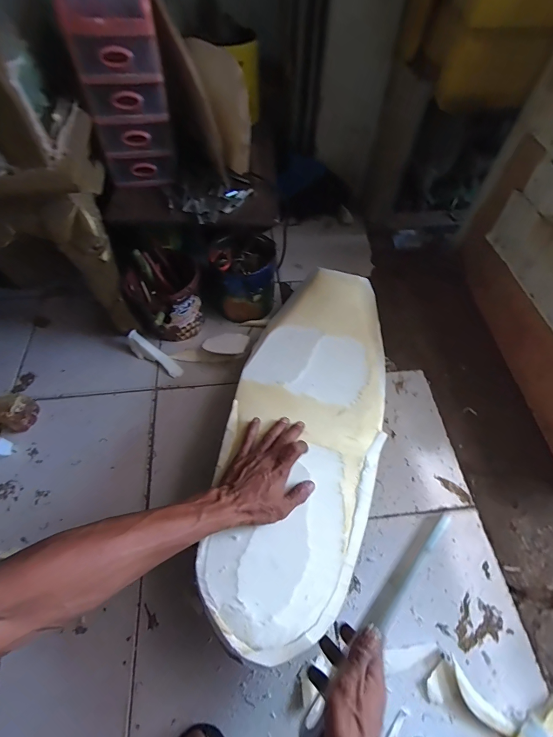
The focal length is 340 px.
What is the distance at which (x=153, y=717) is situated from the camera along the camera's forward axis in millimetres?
470

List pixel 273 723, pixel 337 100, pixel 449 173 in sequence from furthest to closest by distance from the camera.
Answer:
1. pixel 449 173
2. pixel 337 100
3. pixel 273 723

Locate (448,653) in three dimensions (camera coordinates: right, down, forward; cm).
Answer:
(25.5, 42.3, 50.7)

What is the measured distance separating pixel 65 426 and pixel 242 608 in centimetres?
48.7

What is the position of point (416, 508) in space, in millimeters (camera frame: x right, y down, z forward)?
(254, 254, 619)

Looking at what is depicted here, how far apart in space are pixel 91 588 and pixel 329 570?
0.28 m

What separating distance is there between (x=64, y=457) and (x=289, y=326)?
19.33 inches

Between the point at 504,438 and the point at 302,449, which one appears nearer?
the point at 302,449

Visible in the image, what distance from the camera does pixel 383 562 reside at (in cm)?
57.9

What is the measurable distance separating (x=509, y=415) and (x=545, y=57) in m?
0.71

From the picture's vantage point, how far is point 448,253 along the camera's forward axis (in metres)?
0.93

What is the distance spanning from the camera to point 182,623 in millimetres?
523

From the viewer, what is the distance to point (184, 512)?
41.0 cm

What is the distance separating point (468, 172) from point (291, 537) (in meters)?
1.08

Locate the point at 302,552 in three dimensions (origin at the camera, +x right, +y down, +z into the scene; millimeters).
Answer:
(35, 247, 458)

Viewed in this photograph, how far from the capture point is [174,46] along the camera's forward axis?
580 mm

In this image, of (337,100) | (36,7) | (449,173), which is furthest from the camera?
(449,173)

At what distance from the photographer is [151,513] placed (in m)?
0.39

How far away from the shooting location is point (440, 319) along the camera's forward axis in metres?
0.88

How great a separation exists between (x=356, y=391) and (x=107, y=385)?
1.722 feet

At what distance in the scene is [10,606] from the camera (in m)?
0.29

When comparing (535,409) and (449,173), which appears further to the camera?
(449,173)

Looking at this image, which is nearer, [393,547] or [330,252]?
[393,547]
